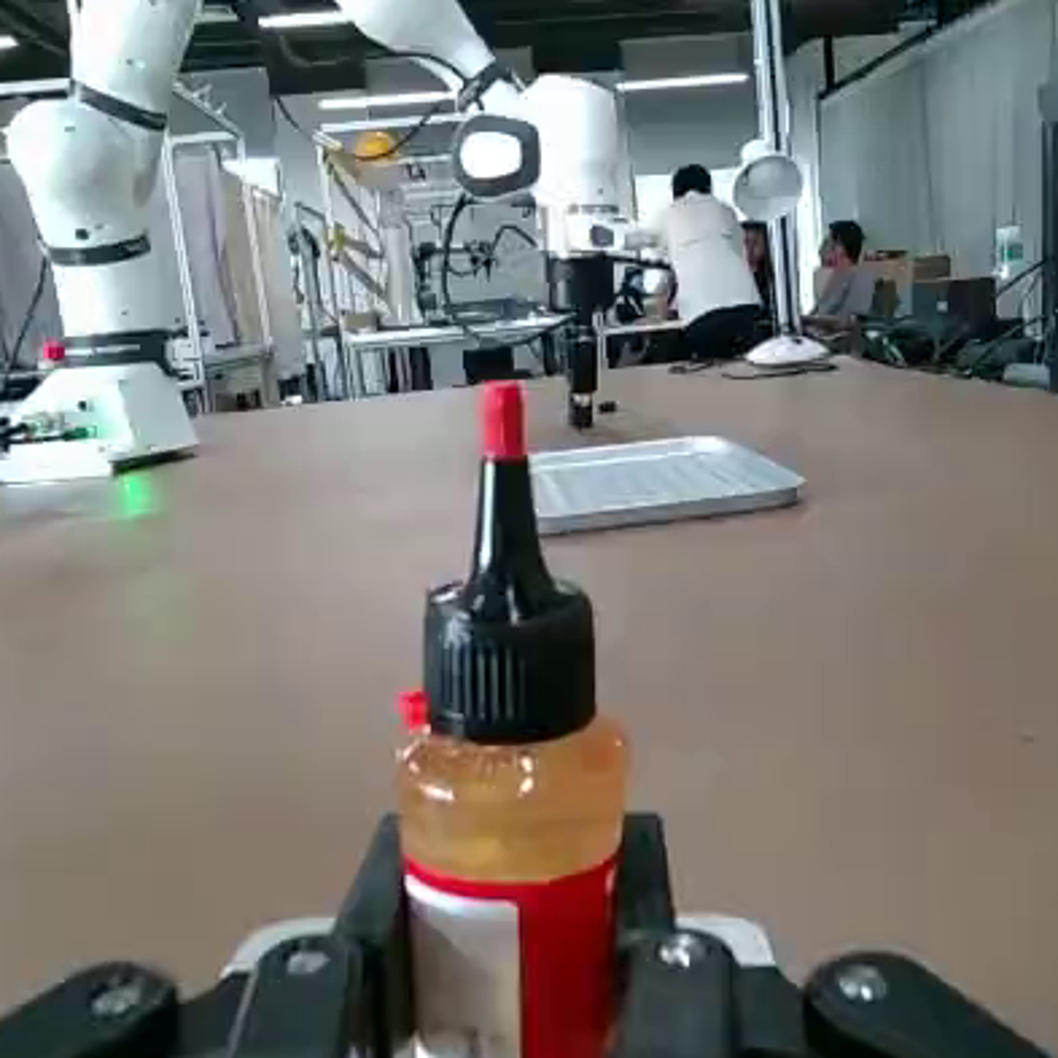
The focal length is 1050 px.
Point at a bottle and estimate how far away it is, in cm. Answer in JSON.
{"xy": [512, 776], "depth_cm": 12.3}
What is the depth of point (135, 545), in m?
0.733
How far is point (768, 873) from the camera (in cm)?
26.0
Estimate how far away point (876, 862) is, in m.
0.261
